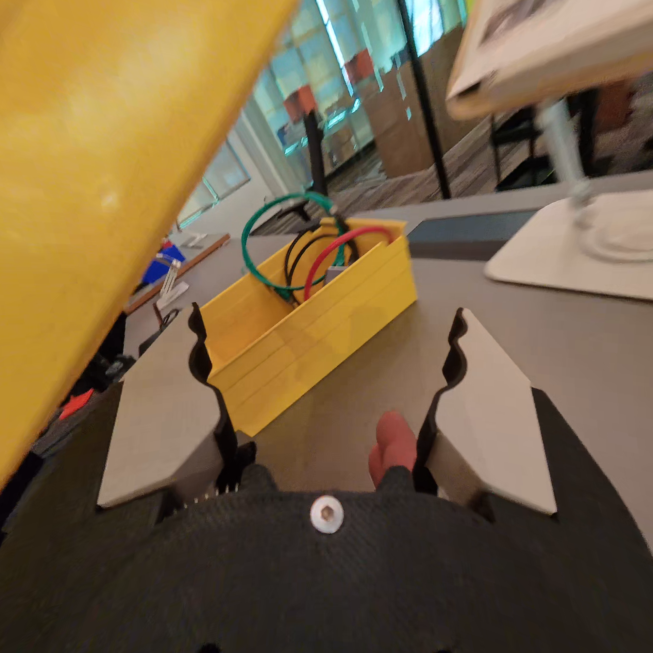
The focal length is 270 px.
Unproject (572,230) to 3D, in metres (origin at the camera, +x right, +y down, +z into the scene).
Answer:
(0.276, -0.108, 0.307)

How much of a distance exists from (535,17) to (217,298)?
1.480 feet

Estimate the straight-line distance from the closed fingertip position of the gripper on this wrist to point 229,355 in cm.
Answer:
34.7

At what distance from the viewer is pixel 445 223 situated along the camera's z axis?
467mm

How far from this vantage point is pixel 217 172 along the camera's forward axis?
468.8 centimetres

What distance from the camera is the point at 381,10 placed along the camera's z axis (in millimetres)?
4536

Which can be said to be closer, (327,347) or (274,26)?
(274,26)

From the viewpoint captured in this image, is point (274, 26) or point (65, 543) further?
point (274, 26)

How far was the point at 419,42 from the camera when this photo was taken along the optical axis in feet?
12.040

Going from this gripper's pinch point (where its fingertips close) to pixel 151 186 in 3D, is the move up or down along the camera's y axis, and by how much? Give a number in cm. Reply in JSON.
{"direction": "up", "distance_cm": 3.4}

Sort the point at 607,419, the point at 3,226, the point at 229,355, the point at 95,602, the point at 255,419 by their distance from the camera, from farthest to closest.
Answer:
the point at 229,355, the point at 255,419, the point at 607,419, the point at 3,226, the point at 95,602

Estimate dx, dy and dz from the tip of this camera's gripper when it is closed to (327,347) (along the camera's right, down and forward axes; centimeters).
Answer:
(0.0, 3.9, 16.3)

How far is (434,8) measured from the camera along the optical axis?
3.704 m

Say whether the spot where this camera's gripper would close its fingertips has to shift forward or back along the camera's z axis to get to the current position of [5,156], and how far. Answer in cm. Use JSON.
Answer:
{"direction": "back", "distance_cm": 7.3}

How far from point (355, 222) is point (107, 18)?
1.079ft

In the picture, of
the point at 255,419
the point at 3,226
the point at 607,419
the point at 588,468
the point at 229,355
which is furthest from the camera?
the point at 229,355

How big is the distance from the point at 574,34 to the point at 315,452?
0.381 metres

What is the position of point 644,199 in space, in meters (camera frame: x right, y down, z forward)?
(0.333, -0.133, 0.287)

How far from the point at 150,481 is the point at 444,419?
0.229ft

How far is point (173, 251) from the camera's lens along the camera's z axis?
176.7 centimetres

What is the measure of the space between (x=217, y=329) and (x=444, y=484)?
425 millimetres

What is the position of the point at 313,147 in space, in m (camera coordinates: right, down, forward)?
(-0.063, -0.866, 1.322)

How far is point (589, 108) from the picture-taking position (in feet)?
4.158

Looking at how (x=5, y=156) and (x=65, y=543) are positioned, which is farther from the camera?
(x=5, y=156)

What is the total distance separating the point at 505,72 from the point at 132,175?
290 mm

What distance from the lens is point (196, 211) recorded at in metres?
4.646

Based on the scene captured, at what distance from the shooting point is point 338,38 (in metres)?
4.833
